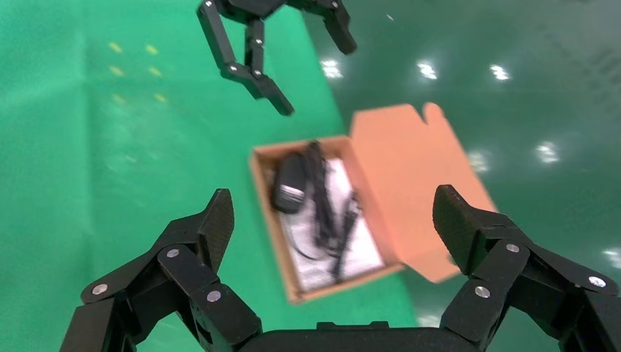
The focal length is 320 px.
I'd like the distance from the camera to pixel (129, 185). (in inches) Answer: ~18.2 in
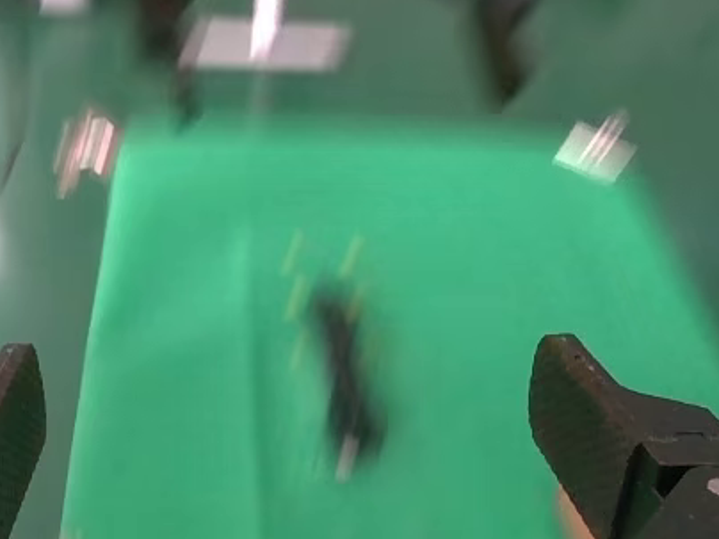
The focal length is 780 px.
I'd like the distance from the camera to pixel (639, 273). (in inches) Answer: ~32.0 in
